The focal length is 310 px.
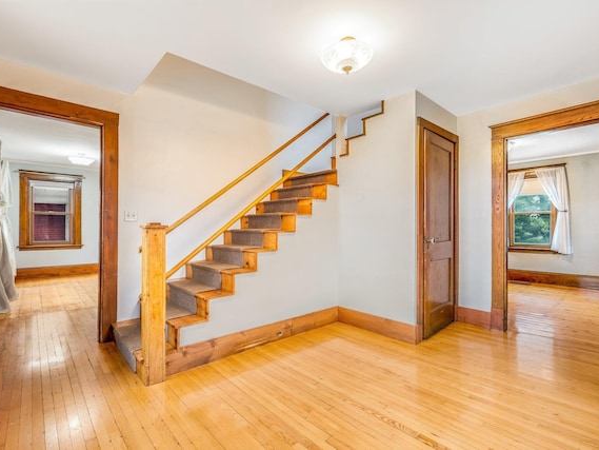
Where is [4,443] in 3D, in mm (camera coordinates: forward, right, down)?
(1603, -1496, 1108)

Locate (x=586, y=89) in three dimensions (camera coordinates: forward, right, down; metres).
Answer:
(2.77, 2.62, -1.24)

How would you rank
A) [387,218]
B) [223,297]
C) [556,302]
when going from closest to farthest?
[223,297] → [387,218] → [556,302]

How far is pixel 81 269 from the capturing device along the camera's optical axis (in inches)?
281

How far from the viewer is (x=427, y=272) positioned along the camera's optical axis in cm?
307

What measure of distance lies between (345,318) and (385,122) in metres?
2.19

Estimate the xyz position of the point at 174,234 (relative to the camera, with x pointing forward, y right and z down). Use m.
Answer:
(3.37, -1.35, 0.10)

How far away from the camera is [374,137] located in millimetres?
3315

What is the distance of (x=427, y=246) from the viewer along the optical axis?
3.07 m

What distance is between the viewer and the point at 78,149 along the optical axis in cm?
554

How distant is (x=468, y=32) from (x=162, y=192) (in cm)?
301

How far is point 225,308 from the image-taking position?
2.65 m

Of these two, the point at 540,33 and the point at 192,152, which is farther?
the point at 192,152

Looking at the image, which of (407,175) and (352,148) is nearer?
(407,175)

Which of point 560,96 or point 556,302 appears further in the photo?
point 556,302

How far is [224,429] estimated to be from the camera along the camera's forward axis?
1.71 metres

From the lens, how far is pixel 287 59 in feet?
8.02

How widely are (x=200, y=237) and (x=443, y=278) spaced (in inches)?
109

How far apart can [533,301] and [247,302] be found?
434cm

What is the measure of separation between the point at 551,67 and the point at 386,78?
1.33m

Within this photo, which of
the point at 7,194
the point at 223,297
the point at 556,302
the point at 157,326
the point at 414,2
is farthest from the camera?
the point at 7,194

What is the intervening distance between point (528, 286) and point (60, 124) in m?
8.14

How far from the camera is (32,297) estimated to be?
4847 millimetres
